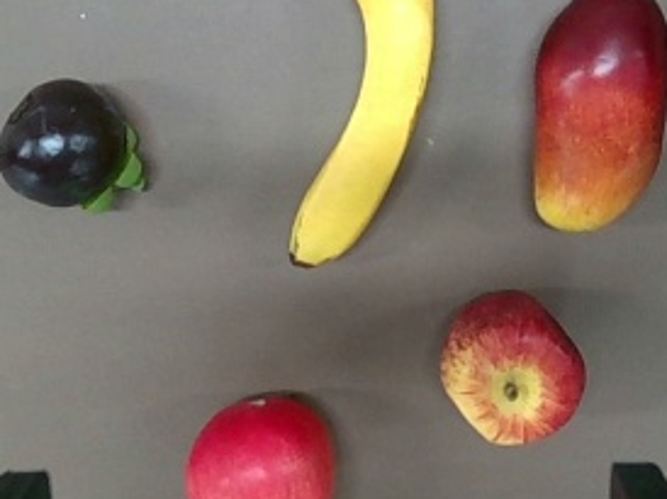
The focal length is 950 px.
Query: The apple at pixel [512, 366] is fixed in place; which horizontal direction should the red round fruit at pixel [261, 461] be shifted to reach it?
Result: Right.
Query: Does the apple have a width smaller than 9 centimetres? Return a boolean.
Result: True
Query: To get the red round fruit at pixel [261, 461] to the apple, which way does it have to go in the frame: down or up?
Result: Up.
